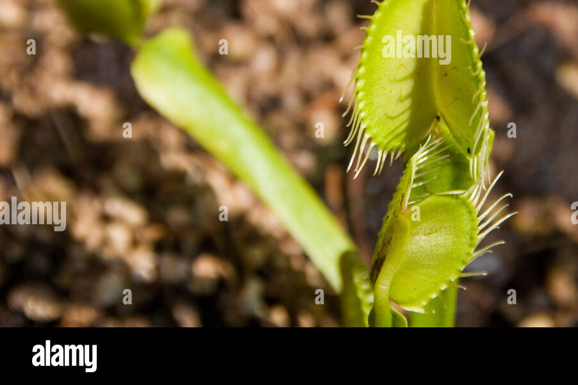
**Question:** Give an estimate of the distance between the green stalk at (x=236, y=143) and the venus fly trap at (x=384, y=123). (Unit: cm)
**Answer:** 3.1 cm

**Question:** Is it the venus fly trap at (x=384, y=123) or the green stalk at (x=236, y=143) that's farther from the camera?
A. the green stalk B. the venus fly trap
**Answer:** A. the green stalk

